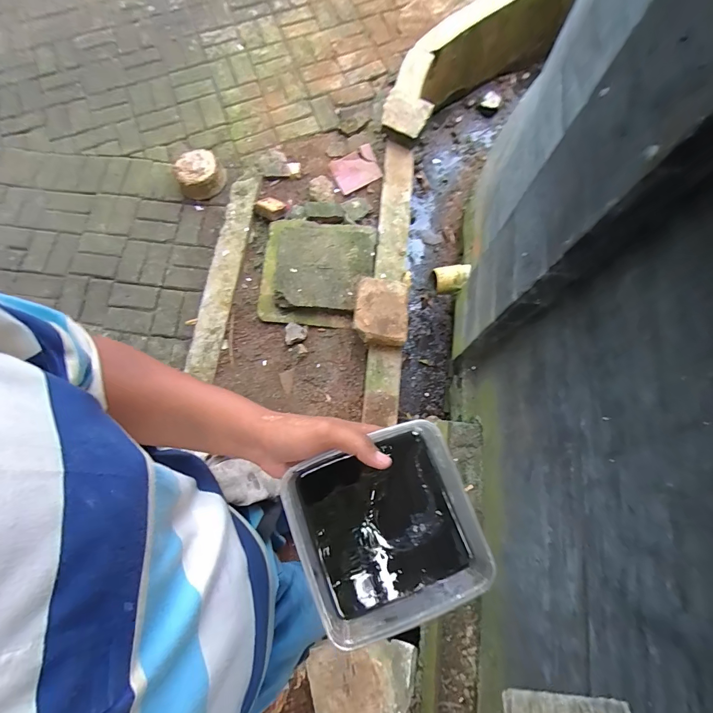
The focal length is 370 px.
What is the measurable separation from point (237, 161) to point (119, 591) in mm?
1858

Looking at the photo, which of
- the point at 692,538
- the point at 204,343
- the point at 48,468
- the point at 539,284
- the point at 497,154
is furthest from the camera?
the point at 497,154

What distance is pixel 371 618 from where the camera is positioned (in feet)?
1.109

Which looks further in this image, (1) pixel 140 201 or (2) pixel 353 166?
(2) pixel 353 166

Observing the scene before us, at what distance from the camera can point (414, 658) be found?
115.1 centimetres

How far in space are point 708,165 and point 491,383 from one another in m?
0.858

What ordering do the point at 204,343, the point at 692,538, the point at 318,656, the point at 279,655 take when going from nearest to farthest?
the point at 692,538
the point at 279,655
the point at 318,656
the point at 204,343

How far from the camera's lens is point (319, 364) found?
149.4cm

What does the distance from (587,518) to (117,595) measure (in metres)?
0.778

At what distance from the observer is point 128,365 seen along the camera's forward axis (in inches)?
14.49

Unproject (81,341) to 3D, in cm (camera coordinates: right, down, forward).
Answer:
(-24.7, -1.4, 33.5)

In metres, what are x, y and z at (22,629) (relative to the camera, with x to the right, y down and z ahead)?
(-0.145, 0.118, 0.162)

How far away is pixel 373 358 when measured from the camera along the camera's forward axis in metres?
1.481

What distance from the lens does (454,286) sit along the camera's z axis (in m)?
1.630

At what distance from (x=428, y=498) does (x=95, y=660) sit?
282 mm

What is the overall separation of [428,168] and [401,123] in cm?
55.2

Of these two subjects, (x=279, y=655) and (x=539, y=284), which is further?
(x=539, y=284)

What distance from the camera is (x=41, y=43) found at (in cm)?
144.6

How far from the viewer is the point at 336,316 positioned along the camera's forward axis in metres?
1.516

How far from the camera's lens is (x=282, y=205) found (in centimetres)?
164.2

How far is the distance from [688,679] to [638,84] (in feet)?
2.796

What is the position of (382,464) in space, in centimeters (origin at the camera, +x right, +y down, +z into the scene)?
(2.3, 9.6, 33.2)

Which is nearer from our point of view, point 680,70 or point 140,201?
point 680,70
